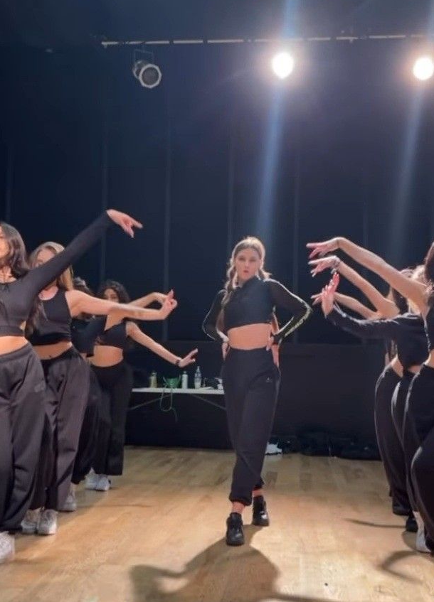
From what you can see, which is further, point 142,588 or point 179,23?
point 179,23

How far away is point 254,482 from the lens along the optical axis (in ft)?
11.8

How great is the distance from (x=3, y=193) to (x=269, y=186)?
3394mm

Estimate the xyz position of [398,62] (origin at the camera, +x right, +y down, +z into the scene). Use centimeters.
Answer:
(194, -255, 755)

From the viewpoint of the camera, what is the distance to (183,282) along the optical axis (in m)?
8.76

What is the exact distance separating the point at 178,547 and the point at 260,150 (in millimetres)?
6482

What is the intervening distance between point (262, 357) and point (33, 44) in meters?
5.20

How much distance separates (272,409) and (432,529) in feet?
4.08

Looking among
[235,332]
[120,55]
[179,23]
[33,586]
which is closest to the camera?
[33,586]

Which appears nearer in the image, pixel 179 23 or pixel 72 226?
pixel 179 23

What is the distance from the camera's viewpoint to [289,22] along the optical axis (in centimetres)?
661

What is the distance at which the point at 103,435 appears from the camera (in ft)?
16.5

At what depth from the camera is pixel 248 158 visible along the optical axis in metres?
8.98

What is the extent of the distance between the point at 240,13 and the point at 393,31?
155 centimetres

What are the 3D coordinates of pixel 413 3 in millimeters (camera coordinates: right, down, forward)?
(1725, -2624, 6243)

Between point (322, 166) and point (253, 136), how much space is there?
3.16 ft

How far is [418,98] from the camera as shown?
27.4 ft

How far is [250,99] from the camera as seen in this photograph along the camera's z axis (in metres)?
8.68

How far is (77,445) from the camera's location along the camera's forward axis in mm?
3857

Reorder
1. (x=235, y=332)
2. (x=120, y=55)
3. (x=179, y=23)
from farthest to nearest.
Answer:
(x=120, y=55)
(x=179, y=23)
(x=235, y=332)

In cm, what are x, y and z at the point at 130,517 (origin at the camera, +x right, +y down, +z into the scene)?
(-50, 124, 402)

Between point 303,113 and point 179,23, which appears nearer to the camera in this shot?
point 179,23

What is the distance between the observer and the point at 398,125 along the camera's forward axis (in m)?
8.61
